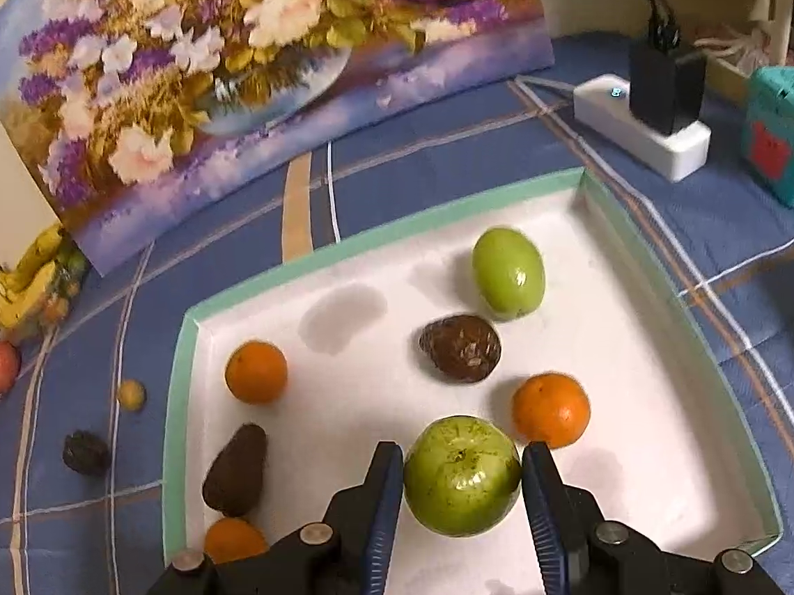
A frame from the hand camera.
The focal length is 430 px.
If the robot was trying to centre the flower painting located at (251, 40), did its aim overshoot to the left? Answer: No.
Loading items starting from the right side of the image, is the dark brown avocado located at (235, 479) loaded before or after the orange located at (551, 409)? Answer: After.
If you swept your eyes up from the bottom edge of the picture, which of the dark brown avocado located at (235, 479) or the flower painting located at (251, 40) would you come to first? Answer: The dark brown avocado.
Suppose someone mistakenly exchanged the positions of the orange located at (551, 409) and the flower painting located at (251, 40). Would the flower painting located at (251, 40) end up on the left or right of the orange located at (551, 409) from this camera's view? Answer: Right.
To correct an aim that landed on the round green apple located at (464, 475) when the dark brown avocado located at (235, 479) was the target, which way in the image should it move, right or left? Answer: Left.
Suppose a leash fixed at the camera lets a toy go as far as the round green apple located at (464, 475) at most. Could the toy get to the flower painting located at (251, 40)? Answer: No.
